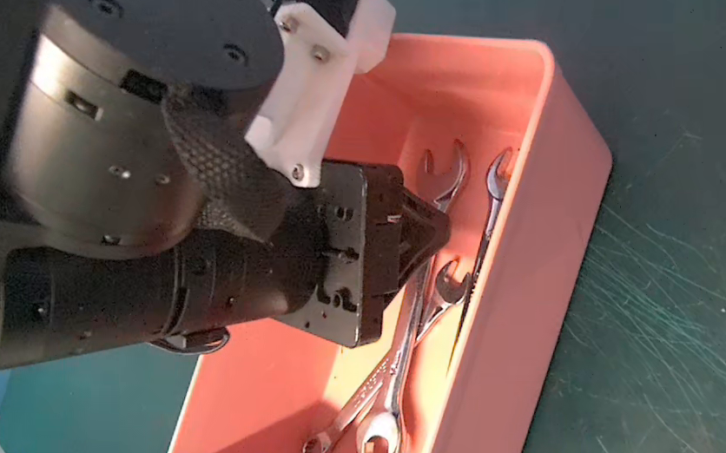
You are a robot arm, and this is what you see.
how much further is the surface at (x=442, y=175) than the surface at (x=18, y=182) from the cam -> About 17.2 cm
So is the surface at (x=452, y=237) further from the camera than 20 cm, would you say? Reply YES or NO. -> YES
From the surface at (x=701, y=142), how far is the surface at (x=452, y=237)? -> About 13.2 cm
